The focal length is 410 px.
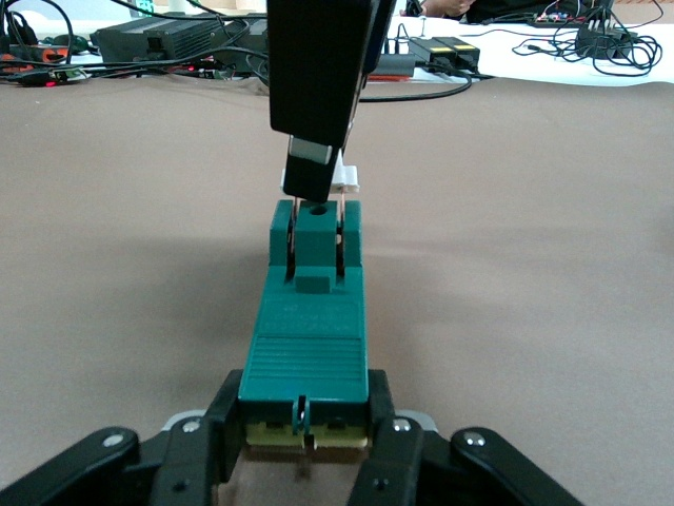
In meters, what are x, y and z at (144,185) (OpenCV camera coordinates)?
(-0.153, -0.057, 0.319)

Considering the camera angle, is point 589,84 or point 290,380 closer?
point 290,380

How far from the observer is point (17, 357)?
0.18 metres

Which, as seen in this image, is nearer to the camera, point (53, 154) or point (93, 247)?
point (93, 247)

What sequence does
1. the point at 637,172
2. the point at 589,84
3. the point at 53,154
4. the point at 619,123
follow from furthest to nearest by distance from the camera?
the point at 589,84, the point at 619,123, the point at 53,154, the point at 637,172

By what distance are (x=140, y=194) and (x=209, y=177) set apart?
5.3cm

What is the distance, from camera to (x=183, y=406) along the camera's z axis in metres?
0.16

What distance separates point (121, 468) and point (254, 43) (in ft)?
2.00

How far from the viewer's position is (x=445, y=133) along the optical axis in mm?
407

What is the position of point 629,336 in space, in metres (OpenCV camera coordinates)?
(0.137, 0.037, 0.191)

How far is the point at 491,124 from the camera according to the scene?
426mm

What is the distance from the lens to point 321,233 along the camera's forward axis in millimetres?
179

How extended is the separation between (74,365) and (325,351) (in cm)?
11.8

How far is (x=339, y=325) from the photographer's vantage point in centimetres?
15.7

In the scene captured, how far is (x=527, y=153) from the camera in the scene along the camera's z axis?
367 mm

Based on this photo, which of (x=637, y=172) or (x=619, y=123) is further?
(x=619, y=123)

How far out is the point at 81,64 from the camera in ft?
1.90

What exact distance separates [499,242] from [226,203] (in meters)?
0.19

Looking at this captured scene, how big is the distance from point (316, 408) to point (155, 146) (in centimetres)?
33.7

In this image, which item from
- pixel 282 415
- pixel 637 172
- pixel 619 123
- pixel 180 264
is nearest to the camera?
pixel 282 415

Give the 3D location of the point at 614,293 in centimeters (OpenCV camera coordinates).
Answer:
(14.6, 1.9, 21.6)

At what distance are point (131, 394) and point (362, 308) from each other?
102 millimetres

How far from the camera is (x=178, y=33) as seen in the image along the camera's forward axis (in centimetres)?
61.3
